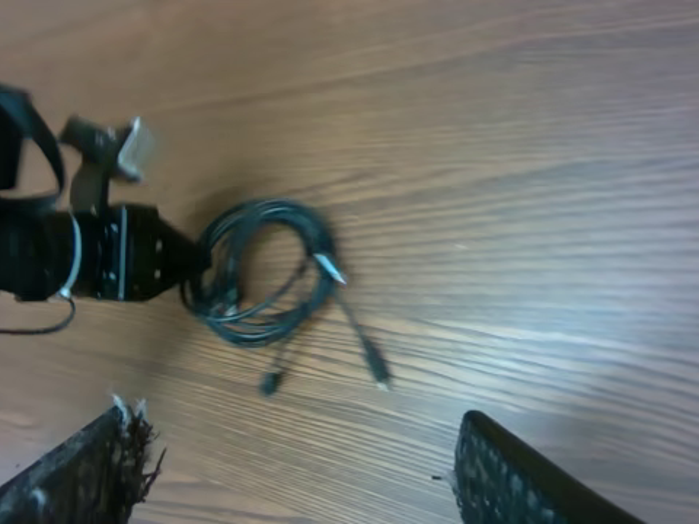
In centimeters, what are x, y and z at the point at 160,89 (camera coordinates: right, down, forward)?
(-22.6, -20.6, 54.3)

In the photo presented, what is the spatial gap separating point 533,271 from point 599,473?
5.16 inches

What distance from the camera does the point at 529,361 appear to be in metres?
0.33

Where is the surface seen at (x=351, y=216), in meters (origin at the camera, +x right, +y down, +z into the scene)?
(0.001, -0.039, 0.405)

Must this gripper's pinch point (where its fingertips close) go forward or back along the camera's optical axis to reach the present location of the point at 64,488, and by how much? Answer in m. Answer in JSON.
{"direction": "back", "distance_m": 0.033}

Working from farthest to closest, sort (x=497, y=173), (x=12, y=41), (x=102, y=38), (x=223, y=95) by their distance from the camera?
(x=12, y=41), (x=102, y=38), (x=223, y=95), (x=497, y=173)

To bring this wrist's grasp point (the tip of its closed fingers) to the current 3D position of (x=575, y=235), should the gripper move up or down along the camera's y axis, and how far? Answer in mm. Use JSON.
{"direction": "up", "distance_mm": 53}

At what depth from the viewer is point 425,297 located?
366 mm

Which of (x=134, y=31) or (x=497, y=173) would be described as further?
(x=134, y=31)

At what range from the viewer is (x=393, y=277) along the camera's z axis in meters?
0.38

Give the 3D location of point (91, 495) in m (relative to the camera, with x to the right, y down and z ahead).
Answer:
(-0.038, 0.034, 0.066)

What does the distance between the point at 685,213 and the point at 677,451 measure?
0.14 meters

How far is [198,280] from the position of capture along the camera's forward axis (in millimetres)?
437

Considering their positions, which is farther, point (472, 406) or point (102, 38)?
point (102, 38)

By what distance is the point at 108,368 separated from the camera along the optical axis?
19.15 inches

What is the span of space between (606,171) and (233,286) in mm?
309

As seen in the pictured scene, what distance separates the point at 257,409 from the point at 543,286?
0.25 metres

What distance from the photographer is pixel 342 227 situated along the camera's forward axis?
1.336ft

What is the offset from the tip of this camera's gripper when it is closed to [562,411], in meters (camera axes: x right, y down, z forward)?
(0.145, 0.062, 0.221)

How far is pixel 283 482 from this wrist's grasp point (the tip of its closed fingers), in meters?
0.33

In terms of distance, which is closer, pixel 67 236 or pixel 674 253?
pixel 67 236

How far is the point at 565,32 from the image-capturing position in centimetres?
36.5

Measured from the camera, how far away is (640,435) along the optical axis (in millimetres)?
298

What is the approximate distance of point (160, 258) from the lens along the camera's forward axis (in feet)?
1.09

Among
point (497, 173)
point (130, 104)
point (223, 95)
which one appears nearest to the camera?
point (497, 173)

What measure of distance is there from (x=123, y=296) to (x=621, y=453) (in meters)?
0.33

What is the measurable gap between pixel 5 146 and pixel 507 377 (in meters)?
0.34
